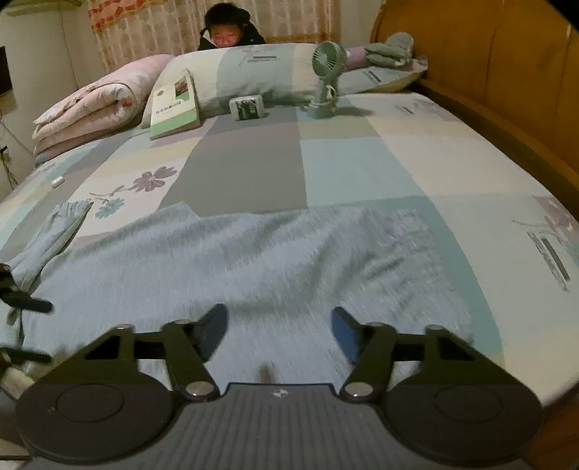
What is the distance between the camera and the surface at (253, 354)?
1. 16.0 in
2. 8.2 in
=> 2.
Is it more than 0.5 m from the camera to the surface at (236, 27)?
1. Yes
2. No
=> 1.
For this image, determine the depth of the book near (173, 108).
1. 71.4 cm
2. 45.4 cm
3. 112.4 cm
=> 1.
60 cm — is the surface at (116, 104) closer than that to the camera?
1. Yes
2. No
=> 2.
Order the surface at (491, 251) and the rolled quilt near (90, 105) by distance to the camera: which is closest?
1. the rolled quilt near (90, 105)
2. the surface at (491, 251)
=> 2.
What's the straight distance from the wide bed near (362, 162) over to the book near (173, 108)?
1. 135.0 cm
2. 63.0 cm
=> 2.
